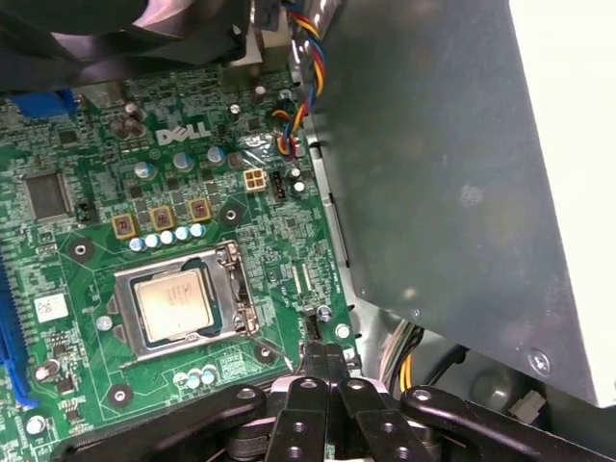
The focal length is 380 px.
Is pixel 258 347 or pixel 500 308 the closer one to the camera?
pixel 500 308

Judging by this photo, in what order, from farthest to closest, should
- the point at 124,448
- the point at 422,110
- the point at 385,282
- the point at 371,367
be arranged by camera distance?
the point at 371,367 > the point at 385,282 > the point at 422,110 > the point at 124,448

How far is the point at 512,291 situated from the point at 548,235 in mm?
20

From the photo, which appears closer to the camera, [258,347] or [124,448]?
[124,448]

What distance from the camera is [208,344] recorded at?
0.652 ft

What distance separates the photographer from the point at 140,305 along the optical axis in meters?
0.19

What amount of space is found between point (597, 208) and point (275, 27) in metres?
0.10

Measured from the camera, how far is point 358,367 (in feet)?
0.67

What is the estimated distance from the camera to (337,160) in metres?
0.20

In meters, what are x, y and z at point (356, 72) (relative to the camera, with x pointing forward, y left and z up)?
(0.148, -0.020, 0.064)

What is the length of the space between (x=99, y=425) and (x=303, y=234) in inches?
5.55

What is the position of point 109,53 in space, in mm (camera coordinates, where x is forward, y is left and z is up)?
(139, 72, 68)

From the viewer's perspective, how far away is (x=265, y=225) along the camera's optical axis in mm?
205

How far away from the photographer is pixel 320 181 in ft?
0.72

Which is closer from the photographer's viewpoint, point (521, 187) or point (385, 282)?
point (521, 187)

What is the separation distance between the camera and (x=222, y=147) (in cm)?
20.0

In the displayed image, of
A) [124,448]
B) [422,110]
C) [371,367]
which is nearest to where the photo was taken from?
[124,448]

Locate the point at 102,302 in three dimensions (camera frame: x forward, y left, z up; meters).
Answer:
(0.189, 0.101, -0.032)

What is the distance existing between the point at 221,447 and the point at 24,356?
137 millimetres

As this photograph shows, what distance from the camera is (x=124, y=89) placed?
19.1 cm

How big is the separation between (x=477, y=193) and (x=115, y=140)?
0.17 m

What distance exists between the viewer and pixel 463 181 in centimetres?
10.0

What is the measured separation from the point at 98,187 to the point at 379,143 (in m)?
0.14
